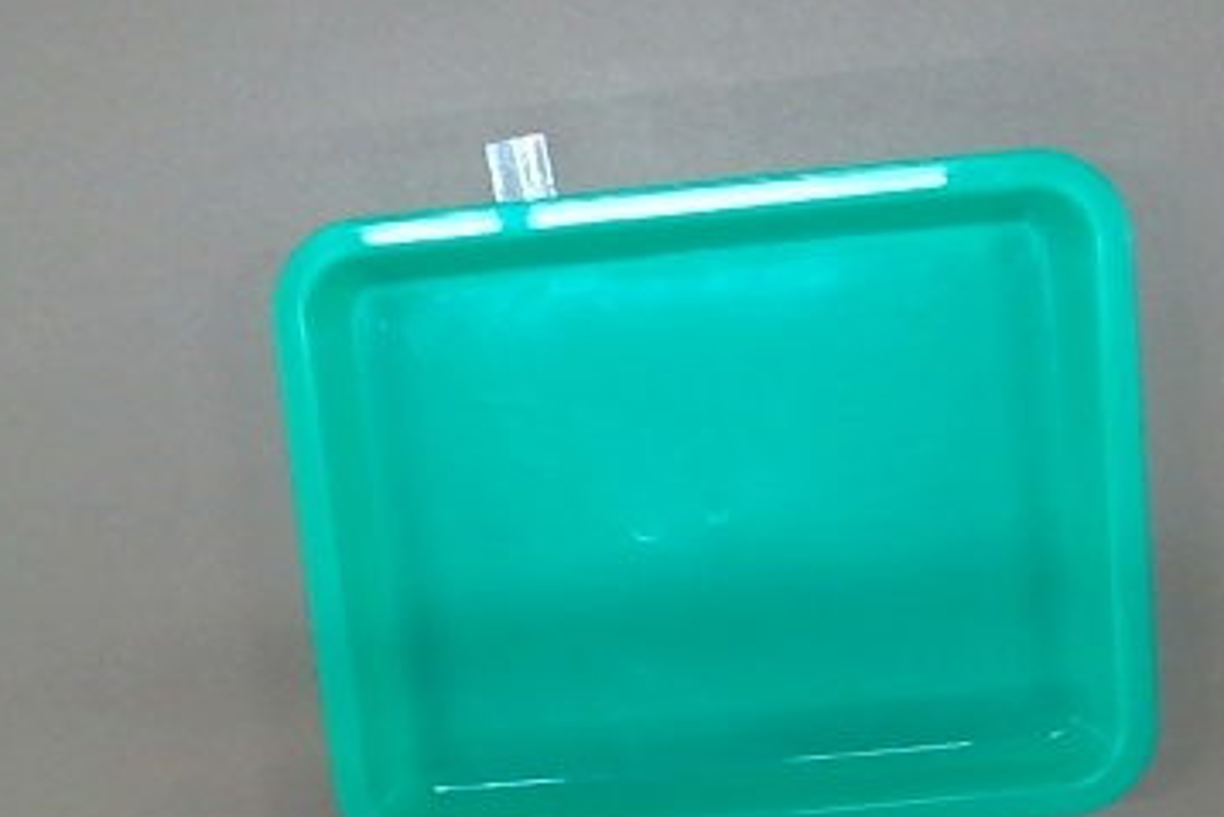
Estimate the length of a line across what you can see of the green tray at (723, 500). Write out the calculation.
Actual size ≈ 32.8 cm
Edge pixels: (305, 555), (1139, 474)
Size in pixels = √((1139 − 305)² + (555 − 474)²) = 838 px
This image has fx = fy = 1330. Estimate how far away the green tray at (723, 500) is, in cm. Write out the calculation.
Distance = focal length × actual size / size in pixels = 1330 × 32.8 / 838 = 52.1 cm
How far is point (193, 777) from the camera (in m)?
0.568
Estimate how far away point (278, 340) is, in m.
0.513
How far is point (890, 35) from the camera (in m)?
0.523
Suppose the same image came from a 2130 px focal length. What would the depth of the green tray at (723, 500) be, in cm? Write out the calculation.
Distance = focal length × actual size / size in pixels = 2130 × 32.8 / 838 = 83.4 cm
